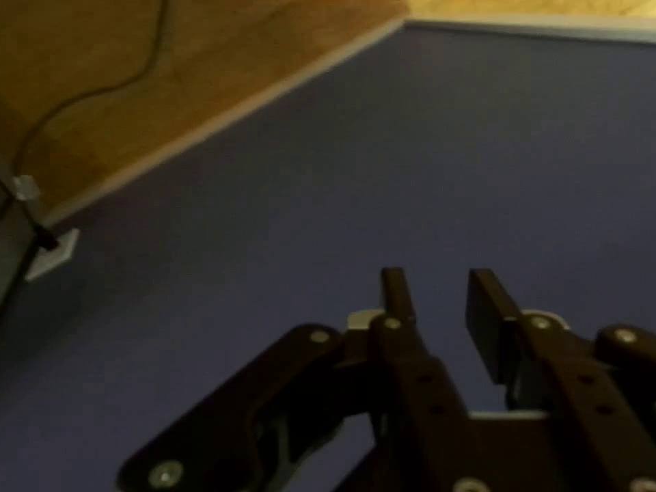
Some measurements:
- nearer of the surface at (421,375) and the surface at (523,356): The surface at (421,375).
- nearer of the surface at (569,360) and the surface at (619,454): The surface at (619,454).
- the surface at (566,383) distance to camera: 95 mm.
